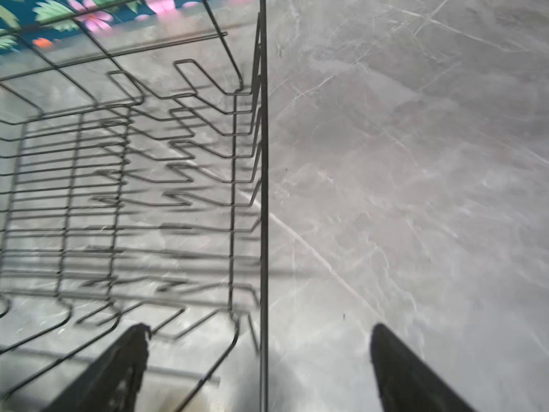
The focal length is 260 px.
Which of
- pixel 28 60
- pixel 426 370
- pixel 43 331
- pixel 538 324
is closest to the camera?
pixel 426 370

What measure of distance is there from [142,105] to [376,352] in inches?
14.94

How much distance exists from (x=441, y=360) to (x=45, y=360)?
0.44m

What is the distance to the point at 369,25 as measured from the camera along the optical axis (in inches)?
11.92

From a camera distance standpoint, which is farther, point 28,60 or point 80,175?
point 28,60

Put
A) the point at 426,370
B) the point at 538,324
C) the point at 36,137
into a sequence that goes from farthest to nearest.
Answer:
1. the point at 36,137
2. the point at 538,324
3. the point at 426,370

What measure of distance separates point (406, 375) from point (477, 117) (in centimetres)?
28.0

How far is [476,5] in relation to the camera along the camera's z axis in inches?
11.20

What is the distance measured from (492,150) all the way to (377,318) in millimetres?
185

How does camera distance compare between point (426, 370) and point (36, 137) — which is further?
point (36, 137)

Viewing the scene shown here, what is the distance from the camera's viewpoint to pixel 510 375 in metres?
0.24

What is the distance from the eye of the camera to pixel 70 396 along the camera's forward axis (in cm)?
6.0

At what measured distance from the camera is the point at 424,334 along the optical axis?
0.832 ft

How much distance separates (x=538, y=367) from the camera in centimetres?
23.7

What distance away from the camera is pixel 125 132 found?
34.8 centimetres

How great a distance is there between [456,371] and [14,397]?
497 millimetres

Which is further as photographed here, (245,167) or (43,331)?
(43,331)

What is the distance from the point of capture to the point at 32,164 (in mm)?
371

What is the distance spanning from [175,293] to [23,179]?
309 millimetres

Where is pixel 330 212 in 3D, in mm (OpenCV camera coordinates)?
(58, 5, 282)

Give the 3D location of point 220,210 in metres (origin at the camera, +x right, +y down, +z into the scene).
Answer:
(-0.063, 0.004, 0.304)

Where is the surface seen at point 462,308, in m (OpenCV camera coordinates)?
(0.163, 0.083, 0.251)

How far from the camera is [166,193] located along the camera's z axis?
32.1 cm
